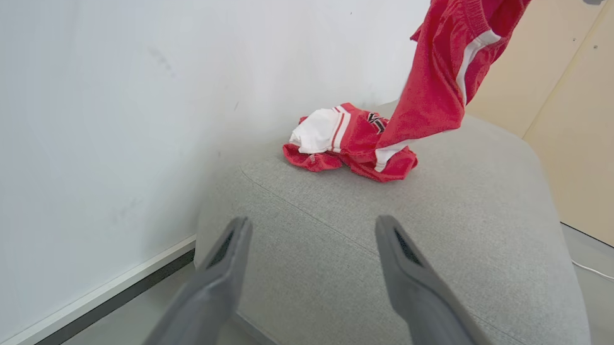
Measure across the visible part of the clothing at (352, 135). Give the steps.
Physical size ≈ 8.8 cm
Edge pixels: (348, 165), (357, 108)
Apparent size = √((357 - 348)² + (165 - 108)²) = 58 px
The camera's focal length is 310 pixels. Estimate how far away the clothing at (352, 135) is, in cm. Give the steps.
Depth = focal length × physical size / apparent size = 310 × 8.8 / 58 = 47.0 cm
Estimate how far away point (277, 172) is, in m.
0.44
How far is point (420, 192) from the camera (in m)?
0.45
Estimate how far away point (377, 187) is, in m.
0.44
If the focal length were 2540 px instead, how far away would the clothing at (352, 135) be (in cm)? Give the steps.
Depth = focal length × physical size / apparent size = 2540 × 8.8 / 58 = 385.4 cm
